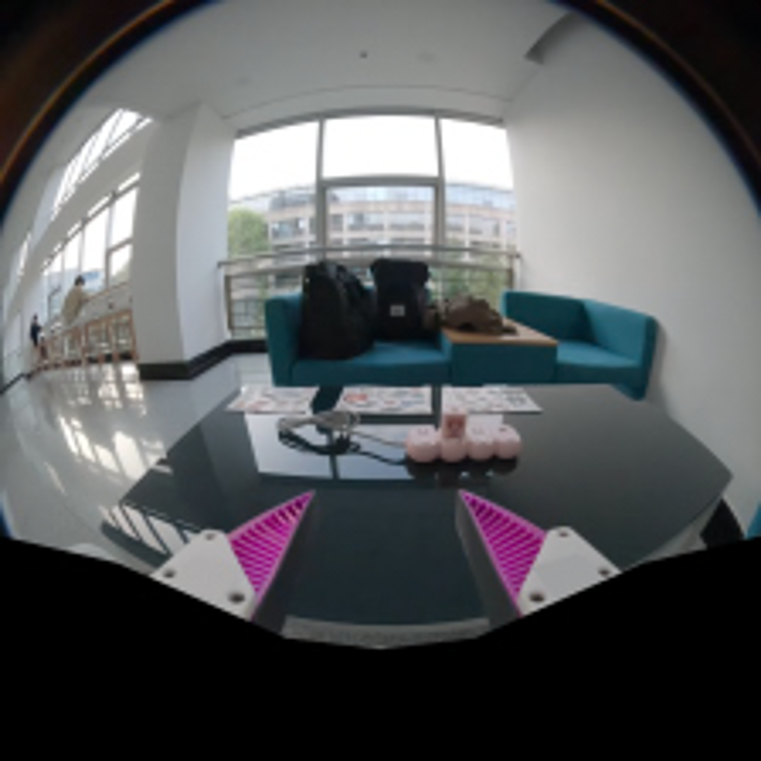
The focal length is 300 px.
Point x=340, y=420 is 3.0 cm above the table.
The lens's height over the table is 28.0 cm.
